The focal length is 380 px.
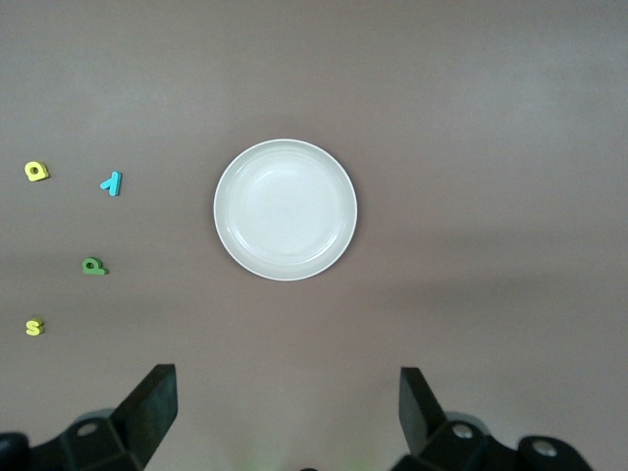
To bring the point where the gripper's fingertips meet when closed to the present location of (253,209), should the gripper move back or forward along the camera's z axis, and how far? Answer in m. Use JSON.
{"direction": "forward", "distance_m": 0.382}

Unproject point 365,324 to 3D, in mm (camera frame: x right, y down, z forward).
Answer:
(76, 136, 592)

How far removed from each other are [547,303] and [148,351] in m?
0.631

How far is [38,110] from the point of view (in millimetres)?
517

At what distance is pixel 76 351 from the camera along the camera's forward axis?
598mm

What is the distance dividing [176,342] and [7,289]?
0.265 m

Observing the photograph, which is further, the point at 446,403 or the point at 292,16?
the point at 446,403

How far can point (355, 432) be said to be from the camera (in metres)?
0.634

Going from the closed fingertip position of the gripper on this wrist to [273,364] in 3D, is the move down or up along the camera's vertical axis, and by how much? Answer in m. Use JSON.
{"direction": "down", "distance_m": 0.144}

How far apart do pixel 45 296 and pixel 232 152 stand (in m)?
0.366

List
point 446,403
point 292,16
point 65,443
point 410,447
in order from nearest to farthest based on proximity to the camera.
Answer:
point 65,443, point 410,447, point 292,16, point 446,403

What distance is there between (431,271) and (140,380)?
1.619ft

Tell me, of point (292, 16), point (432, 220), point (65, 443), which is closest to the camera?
point (65, 443)

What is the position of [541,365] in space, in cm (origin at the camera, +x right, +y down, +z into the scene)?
(36.4, 20.8, 61.0)

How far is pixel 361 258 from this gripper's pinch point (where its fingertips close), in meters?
0.413

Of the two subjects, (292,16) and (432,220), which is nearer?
(292,16)

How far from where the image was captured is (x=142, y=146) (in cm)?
52.9

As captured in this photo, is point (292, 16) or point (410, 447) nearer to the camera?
point (410, 447)

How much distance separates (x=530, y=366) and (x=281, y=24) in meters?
0.640

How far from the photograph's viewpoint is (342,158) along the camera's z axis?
537 mm

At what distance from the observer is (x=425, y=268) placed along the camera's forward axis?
57.3cm

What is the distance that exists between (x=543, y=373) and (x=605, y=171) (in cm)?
32.9

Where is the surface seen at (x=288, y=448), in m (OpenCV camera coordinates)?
(-0.047, 0.360, 0.641)

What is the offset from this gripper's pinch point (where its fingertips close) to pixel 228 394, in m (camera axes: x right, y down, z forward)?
(-0.133, 0.198, 0.453)

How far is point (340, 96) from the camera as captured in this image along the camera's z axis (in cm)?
51.9

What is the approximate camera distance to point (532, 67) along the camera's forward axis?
514 mm

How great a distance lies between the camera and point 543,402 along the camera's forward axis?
24.61 inches
